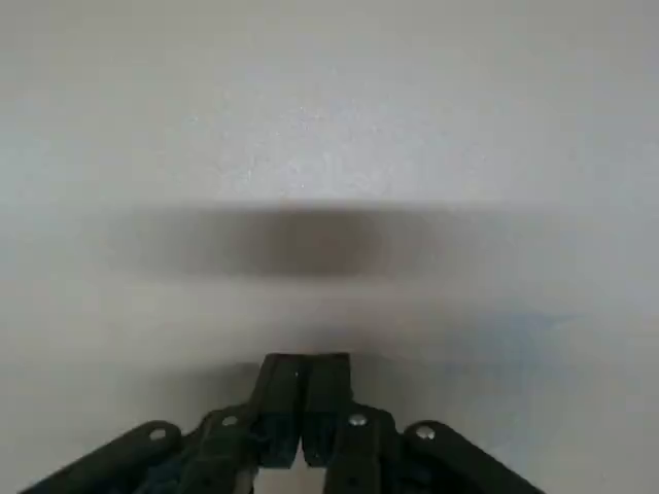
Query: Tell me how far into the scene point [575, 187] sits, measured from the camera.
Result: 15.8 centimeters
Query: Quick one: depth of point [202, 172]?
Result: 15.9 centimeters
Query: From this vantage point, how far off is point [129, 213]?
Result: 16.1 centimeters
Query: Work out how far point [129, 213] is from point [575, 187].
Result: 18.0 centimeters
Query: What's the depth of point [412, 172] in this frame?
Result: 15.8 centimeters
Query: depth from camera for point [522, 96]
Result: 15.5 centimeters
